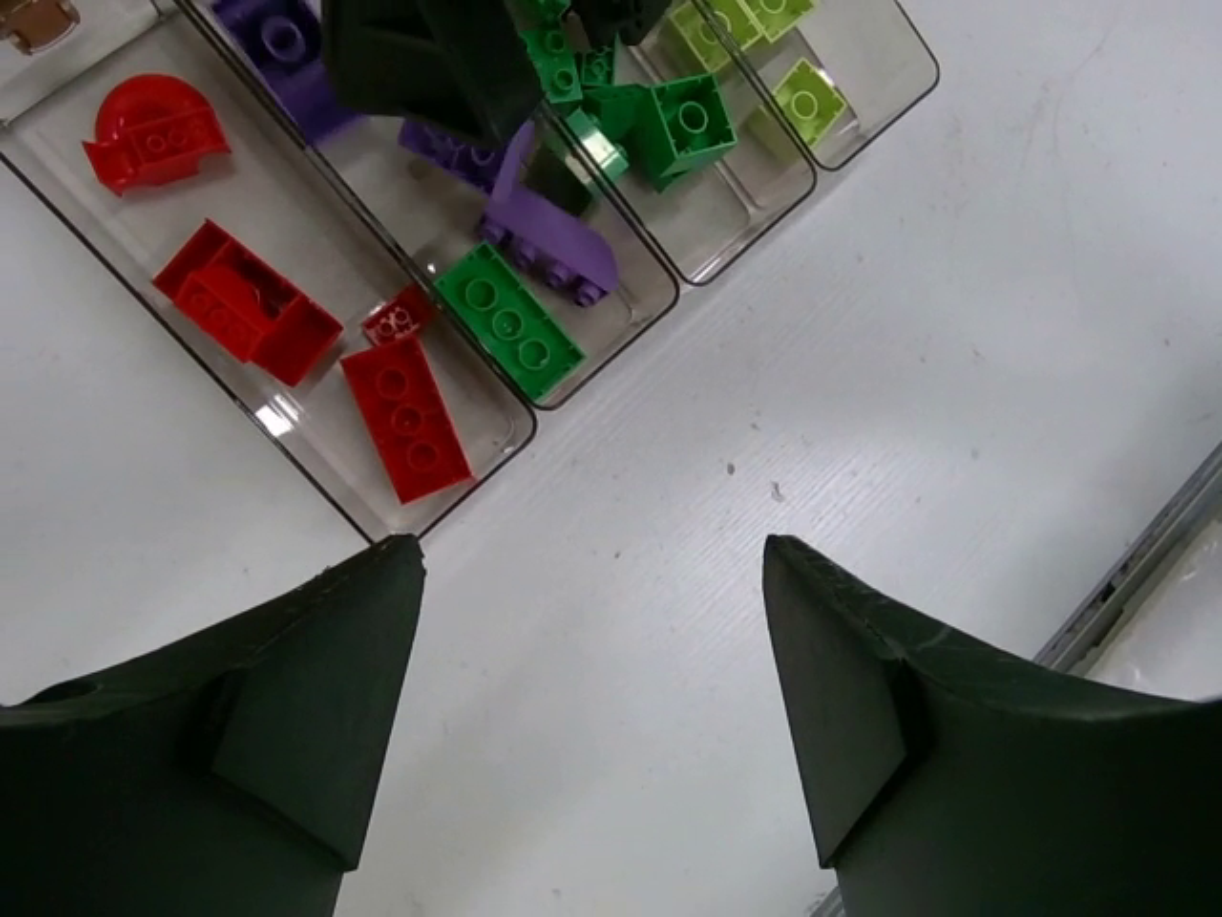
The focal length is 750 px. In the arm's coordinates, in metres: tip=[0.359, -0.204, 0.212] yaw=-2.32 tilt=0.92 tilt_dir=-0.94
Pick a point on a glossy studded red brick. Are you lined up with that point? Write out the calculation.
Glossy studded red brick: at (392, 381)
Where the gripper would land if it went straight down: (501, 510)
Offset right in the image ≈ -0.047 m
Offset up in the image ≈ 0.055 m
Image right, in the arm's axes = (cos(yaw), sin(yaw)) = (cos(-2.32), sin(-2.32)) = (-0.681, -0.732)
Image up, in the arm's axes = (-sin(yaw), cos(yaw)) = (0.732, -0.681)
Move = offset right × image right + offset up × image up = -0.047 × (-0.681, -0.732) + 0.055 × (0.732, -0.681) = (0.072, -0.003) m
Goal = tip + move = (0.359, -0.204) + (0.072, -0.003) = (0.431, -0.207) m
Distance to move = √(0.072² + (-0.003)²) = 0.072 m
Lined up (within 0.02 m)? 0.072 ≥ 0.02, so no
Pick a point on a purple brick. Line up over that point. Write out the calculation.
Purple brick: at (548, 243)
Where the gripper would land if it went straight down: (501, 510)
Offset right in the image ≈ 0.018 m
Offset up in the image ≈ 0.113 m
Image right, in the arm's axes = (cos(yaw), sin(yaw)) = (cos(-2.32), sin(-2.32)) = (-0.681, -0.732)
Image up, in the arm's axes = (-sin(yaw), cos(yaw)) = (0.732, -0.681)
Move = offset right × image right + offset up × image up = 0.018 × (-0.681, -0.732) + 0.113 × (0.732, -0.681) = (0.070, -0.090) m
Goal = tip + move = (0.359, -0.204) + (0.070, -0.090) = (0.429, -0.294) m
Distance to move = √(0.070² + (-0.090)²) = 0.114 m
Lined up to begin with (within 0.02 m)? 0.114 ≥ 0.02, so no
